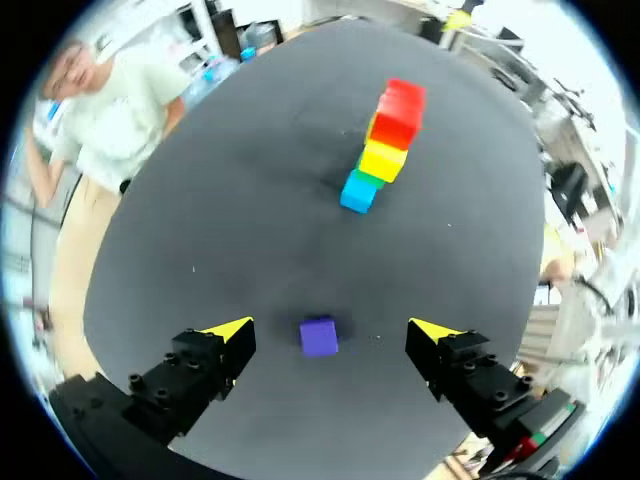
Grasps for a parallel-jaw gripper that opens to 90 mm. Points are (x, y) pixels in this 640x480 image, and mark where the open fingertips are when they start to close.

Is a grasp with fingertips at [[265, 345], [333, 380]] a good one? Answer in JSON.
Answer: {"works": false, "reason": "misses"}

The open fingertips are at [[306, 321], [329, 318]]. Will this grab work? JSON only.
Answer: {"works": false, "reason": "too_narrow"}

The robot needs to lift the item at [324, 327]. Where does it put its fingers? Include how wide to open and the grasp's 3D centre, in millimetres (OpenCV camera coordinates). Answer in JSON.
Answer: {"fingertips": [[292, 337], [346, 330]], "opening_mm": 53, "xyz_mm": [-10, 88, 192]}

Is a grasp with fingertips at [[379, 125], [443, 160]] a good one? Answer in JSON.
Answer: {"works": false, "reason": "finger_hits_object"}

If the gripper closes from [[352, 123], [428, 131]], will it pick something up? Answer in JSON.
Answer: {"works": true}

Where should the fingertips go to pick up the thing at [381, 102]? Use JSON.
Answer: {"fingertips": [[360, 120], [420, 145]]}

